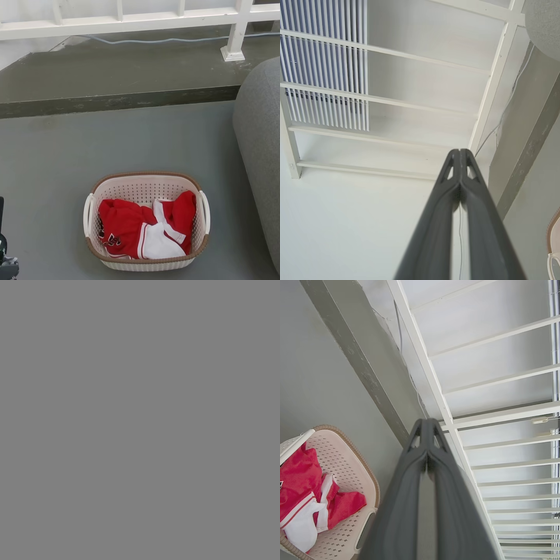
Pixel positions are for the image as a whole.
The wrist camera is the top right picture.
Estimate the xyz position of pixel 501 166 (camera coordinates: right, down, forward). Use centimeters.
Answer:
(41.1, 13.7, 91.8)

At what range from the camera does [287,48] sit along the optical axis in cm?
79.6

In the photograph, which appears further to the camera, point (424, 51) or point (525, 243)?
point (424, 51)

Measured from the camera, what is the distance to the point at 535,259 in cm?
66.4

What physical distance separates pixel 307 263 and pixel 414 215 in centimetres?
52.8

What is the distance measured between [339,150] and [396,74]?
1.642ft

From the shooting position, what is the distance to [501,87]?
3.080ft

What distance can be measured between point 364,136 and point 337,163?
0.847ft

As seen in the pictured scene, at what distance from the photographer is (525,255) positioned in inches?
28.31

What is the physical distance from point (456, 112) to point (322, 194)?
0.79 meters

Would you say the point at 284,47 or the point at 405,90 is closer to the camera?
the point at 284,47

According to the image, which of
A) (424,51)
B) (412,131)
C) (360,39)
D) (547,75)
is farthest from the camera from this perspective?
(412,131)

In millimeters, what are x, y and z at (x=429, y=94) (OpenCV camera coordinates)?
(51, -247, 1045)

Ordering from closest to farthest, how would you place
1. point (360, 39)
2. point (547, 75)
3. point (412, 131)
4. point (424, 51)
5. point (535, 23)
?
1. point (535, 23)
2. point (547, 75)
3. point (360, 39)
4. point (424, 51)
5. point (412, 131)

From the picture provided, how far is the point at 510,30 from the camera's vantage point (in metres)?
0.63

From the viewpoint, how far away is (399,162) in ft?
3.54

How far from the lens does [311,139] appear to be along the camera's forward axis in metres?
1.09

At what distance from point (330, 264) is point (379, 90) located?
0.88 m

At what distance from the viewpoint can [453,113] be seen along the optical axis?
832mm

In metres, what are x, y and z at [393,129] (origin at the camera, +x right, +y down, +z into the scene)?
(-0.145, -0.058, 1.122)

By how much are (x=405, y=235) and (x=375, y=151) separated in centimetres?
46.5

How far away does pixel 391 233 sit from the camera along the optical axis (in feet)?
3.27

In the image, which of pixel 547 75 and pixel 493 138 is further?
pixel 493 138
